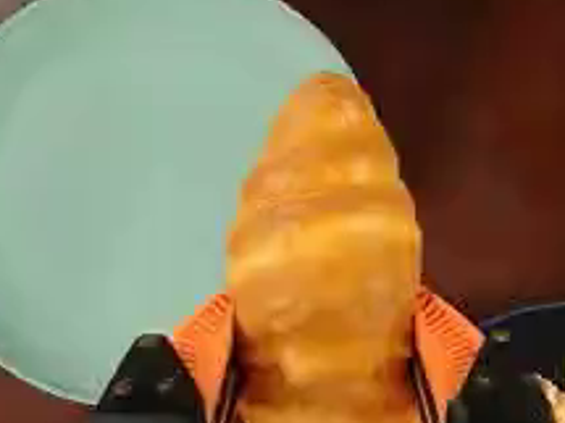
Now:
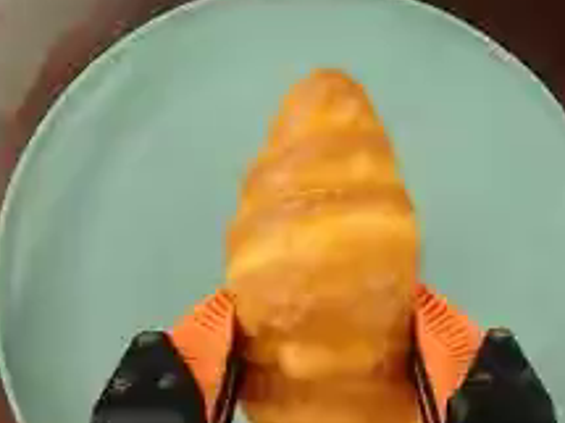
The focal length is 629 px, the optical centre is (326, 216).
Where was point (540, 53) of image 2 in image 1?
[330, 8]
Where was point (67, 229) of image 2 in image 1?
out of view
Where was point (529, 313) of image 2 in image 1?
hidden
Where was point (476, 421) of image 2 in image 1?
on the gripper
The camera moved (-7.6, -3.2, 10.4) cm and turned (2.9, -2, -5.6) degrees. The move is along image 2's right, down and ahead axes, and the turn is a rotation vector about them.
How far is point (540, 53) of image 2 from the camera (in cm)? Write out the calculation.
In image 1: (330, 8)
Lens distortion: small
With the camera's turn undone = (330, 8) rotated by (-2.9, 2, 5.6) degrees = (370, 45)
Disparity in x = 370 - 540 = -170 px
Pixels from centre = 370 - 326 = 44 px
Depth = (focal length · move right - pixels from centre · move ahead) / disparity = (629 · (-7.6) - 44 · 10.4) / (-170) = (-4780.4 - 457.6) / (-170) = -5238 / (-170) = 30.8 cm
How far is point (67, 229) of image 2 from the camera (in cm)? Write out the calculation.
In image 1: out of view, so can't triangulate
Depth by eye ≈ 26.8 cm
